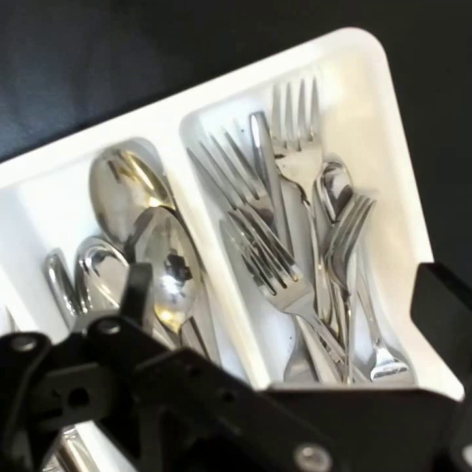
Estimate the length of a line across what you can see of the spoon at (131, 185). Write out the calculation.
Real span ≈ 3.7 cm
Opposite edges: (95, 214), (152, 170)
Apparent span = √((152 - 95)² + (214 - 170)²) = 72 px
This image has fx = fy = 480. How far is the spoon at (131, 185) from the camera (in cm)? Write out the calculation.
Depth = focal length · real span / apparent span = 480 · 3.7 / 72 = 24.7 cm
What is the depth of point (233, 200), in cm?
25.7
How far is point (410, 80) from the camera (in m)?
0.256
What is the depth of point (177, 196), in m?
0.236
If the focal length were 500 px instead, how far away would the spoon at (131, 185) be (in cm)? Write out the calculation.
Depth = focal length · real span / apparent span = 500 · 3.7 / 72 = 25.7 cm
